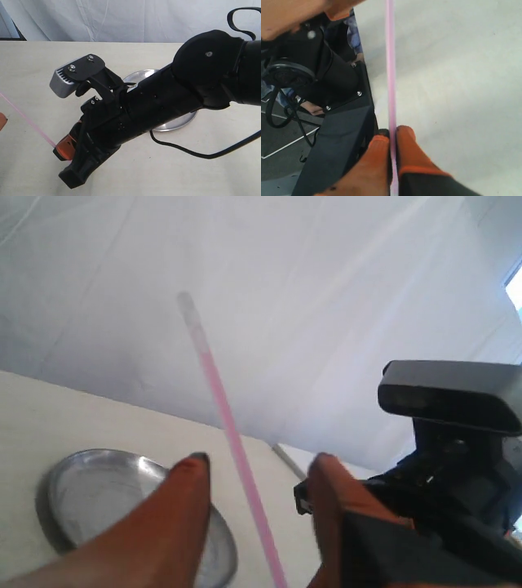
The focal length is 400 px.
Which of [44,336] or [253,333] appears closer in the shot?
[44,336]

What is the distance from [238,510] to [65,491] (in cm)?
30.8

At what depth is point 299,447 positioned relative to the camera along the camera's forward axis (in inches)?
52.14

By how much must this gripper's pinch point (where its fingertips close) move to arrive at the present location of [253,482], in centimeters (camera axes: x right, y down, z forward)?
(-1.5, 18.8, 69.5)

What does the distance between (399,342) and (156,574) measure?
139.2 centimetres

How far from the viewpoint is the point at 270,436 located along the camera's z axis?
123.6cm

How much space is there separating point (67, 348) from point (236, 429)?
505 millimetres

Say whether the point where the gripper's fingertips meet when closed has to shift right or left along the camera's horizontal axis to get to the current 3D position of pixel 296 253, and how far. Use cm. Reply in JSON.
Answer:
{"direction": "right", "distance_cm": 9.1}

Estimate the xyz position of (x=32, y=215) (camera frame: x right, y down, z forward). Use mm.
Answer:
(-386, -269, 689)

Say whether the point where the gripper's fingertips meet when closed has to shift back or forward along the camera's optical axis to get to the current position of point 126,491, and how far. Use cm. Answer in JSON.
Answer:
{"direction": "forward", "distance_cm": 39.4}

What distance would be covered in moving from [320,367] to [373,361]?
0.22 metres

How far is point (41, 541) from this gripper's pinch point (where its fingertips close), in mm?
369

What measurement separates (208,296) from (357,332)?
0.51 metres

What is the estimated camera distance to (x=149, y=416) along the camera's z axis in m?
0.81

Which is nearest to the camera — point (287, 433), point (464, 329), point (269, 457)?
point (269, 457)

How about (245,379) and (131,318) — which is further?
(245,379)

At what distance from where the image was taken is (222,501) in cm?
67.7

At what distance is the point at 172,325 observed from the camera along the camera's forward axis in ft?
3.03

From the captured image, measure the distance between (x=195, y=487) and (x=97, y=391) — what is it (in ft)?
2.88

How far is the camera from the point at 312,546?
2.391 ft

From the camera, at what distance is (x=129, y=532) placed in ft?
0.24

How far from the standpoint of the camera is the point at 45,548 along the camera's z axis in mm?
385

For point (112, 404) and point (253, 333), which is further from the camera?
point (253, 333)

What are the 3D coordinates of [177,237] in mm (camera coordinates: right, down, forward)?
(-172, -283, 843)

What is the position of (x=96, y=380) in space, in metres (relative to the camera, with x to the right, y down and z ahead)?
(-0.359, 0.016, 0.888)

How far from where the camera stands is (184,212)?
0.83m

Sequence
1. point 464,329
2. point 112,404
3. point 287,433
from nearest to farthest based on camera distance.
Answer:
1. point 112,404
2. point 287,433
3. point 464,329
